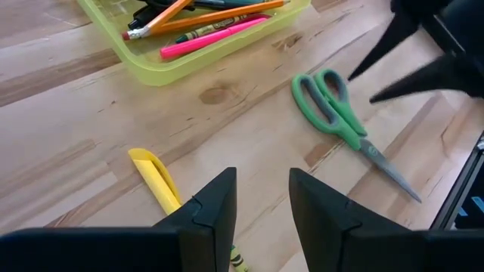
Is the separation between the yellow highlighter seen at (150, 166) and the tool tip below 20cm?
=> Yes.
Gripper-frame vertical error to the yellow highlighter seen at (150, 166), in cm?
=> It's 2.7cm down.
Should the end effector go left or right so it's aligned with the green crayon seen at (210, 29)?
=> I'd say left.
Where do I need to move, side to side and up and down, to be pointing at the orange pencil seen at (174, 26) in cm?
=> Approximately 7.6cm to the left and 7.6cm up.
